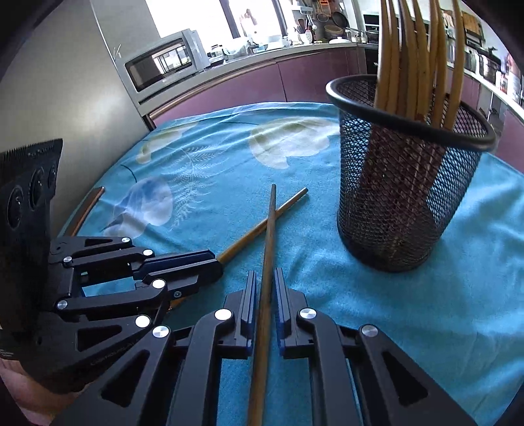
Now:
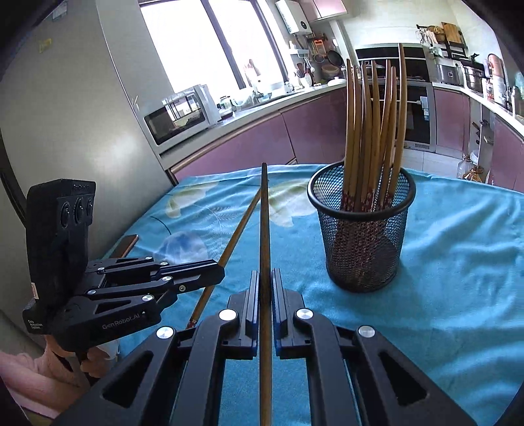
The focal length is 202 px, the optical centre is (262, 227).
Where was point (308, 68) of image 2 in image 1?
[309, 25]
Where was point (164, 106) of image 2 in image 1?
[148, 51]
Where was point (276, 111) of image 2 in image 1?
[271, 59]
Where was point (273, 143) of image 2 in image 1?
[265, 91]
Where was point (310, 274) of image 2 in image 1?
[313, 236]
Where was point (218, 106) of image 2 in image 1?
[209, 54]
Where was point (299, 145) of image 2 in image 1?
[294, 97]
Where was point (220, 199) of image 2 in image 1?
[197, 139]
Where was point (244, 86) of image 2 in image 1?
[238, 35]
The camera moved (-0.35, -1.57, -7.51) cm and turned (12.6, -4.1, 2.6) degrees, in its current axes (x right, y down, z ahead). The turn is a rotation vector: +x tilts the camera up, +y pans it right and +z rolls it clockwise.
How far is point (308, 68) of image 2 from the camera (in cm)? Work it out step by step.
In image 1: (309, 25)
Lens distortion: too large to triangulate
Depth by eye: about 173.4 cm
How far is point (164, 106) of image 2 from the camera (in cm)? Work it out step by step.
In image 1: (148, 51)
Lens distortion: too large to triangulate
Depth by eye: about 74.0 cm
